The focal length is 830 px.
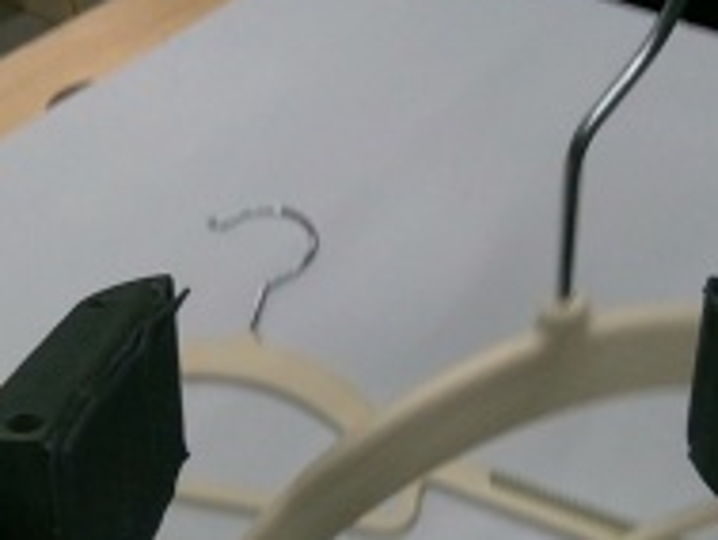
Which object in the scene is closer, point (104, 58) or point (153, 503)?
point (153, 503)

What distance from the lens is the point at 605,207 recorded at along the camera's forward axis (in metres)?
0.386

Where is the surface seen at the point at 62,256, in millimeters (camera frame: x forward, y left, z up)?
(368, 133, 6)

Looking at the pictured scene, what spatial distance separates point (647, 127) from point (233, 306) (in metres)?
0.235

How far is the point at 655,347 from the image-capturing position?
167 millimetres

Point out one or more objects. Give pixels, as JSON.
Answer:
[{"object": "wire hook", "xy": [575, 192]}]

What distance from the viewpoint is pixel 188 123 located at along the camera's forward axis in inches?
17.12

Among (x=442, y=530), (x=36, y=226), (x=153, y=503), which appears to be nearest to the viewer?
(x=153, y=503)

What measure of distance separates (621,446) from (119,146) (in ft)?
0.921

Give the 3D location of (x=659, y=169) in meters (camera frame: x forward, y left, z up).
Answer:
(0.405, -0.147, 0.049)

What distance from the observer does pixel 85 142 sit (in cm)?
42.5

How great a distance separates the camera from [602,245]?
369mm

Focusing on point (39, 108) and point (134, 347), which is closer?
point (134, 347)

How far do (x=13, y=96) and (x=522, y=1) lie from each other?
0.316 meters

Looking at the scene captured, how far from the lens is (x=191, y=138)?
0.426 metres

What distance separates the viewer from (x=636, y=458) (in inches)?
11.56

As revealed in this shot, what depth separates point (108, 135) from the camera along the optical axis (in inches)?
16.87
